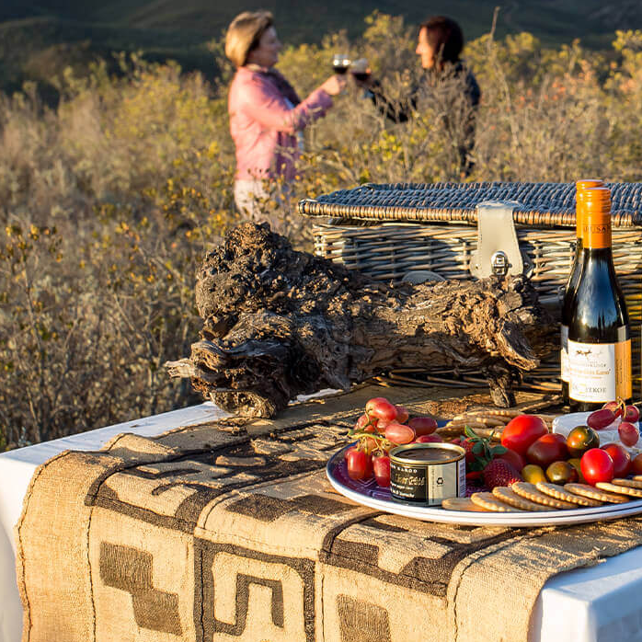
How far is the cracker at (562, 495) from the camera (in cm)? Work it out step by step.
Edge pixels: (534, 483), (595, 505)
Physical size ≈ 7.3 cm
Apparent size = √((595 − 534)² + (505 − 483)²) = 65 px
Focal length ≈ 1230 px
Distance from the camera = focal length × physical size ÷ apparent size = 1230 × 7.3 ÷ 65 = 138.1 cm
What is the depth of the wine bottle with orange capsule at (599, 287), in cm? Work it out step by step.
Edge pixels: (586, 188), (597, 407)
Physical size ≈ 31.9 cm
Apparent size = √((597 − 586)² + (407 − 188)²) = 219 px
Distance from the camera = focal length × physical size ÷ apparent size = 1230 × 31.9 ÷ 219 = 179.2 cm
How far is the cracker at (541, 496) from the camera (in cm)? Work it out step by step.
Edge pixels: (513, 482), (570, 509)
Physical size ≈ 7.2 cm
Apparent size = √((570 − 513)² + (509 − 482)²) = 63 px
Distance from the camera = focal length × physical size ÷ apparent size = 1230 × 7.2 ÷ 63 = 140.6 cm
